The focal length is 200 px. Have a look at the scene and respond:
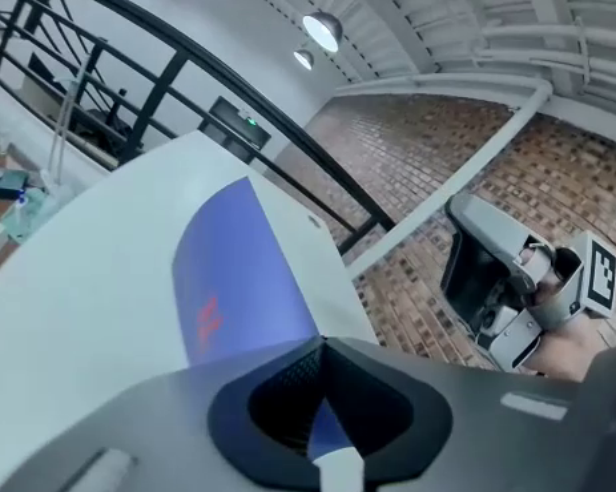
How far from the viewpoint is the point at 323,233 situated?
742 millimetres

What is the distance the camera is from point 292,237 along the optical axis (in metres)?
0.554

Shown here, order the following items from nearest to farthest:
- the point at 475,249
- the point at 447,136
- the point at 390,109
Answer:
the point at 475,249 → the point at 447,136 → the point at 390,109

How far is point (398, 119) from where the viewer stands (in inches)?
79.32

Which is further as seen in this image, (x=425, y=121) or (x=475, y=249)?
(x=425, y=121)

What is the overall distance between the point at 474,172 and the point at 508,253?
120.4 cm

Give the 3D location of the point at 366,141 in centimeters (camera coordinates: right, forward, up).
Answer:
(73.1, 231.9, 134.0)

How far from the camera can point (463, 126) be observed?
1.243 metres

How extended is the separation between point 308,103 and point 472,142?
5.266 meters

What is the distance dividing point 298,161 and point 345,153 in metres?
1.701

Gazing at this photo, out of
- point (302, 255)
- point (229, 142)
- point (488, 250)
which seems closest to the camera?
point (488, 250)

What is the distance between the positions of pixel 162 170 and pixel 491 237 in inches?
20.39

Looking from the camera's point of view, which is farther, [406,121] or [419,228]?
[406,121]

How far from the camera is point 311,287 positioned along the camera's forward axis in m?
0.442

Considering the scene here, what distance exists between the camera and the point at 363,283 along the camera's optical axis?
136.6 cm

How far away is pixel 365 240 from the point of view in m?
1.528

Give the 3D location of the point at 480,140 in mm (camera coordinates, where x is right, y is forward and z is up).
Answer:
(1265, 1072, 790)

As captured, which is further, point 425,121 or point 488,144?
point 425,121

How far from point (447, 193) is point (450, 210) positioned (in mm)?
1109

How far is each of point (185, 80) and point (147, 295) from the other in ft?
21.874

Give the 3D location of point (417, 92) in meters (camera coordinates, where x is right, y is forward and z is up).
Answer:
(1.374, 1.989, 2.004)

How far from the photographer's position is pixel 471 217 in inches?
5.44

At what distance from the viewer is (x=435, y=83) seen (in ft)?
5.580
